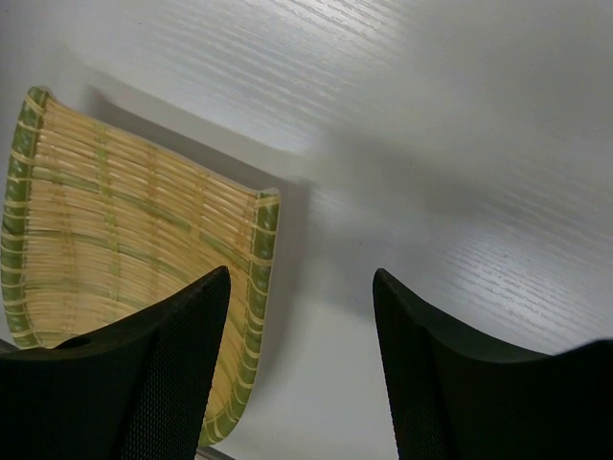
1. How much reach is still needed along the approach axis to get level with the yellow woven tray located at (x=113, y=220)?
0.054 meters
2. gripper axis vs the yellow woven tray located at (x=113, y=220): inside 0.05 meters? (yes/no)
no
